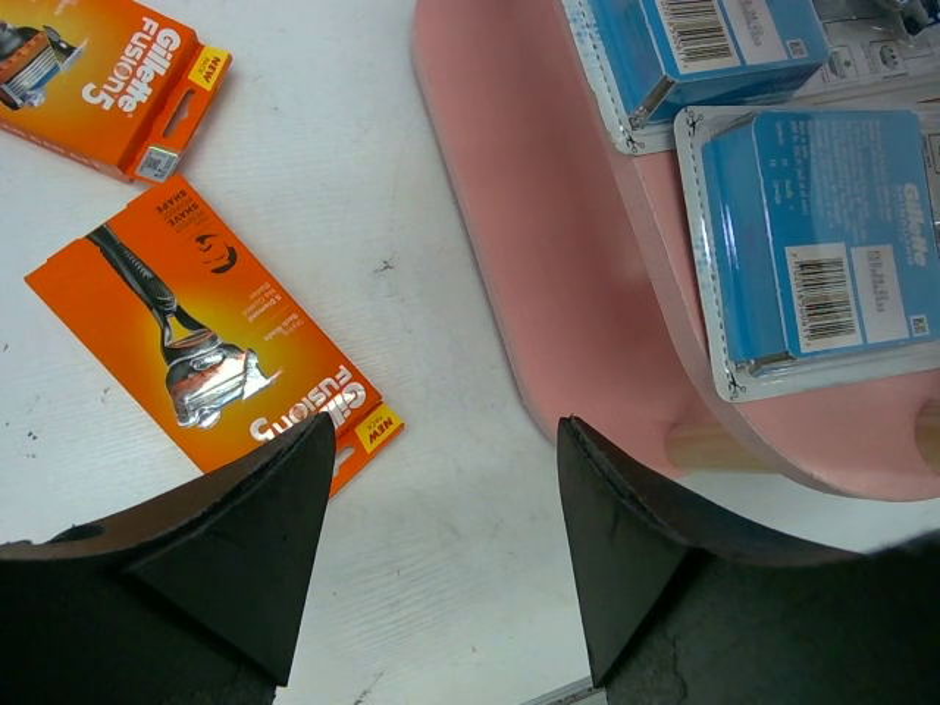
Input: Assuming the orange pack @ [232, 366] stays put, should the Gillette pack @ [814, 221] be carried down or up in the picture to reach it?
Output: down
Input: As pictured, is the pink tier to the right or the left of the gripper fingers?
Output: right
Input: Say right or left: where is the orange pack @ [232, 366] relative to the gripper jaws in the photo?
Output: left
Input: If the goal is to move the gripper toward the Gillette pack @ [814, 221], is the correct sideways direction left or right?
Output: right
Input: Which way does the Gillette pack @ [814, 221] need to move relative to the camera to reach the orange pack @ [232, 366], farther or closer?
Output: farther
